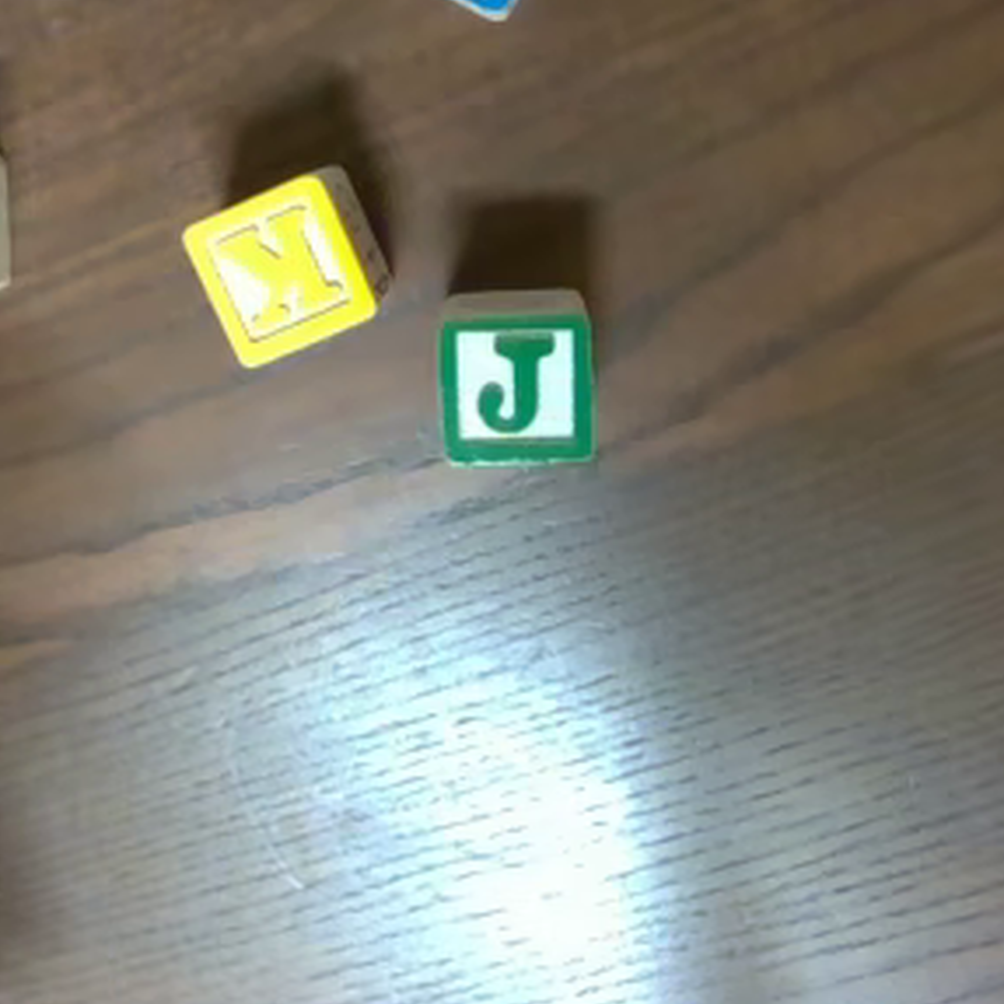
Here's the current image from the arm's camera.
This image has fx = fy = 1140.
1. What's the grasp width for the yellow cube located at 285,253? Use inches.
Something like 1.3 inches.
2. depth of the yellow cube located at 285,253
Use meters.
Looks like 0.220 meters.
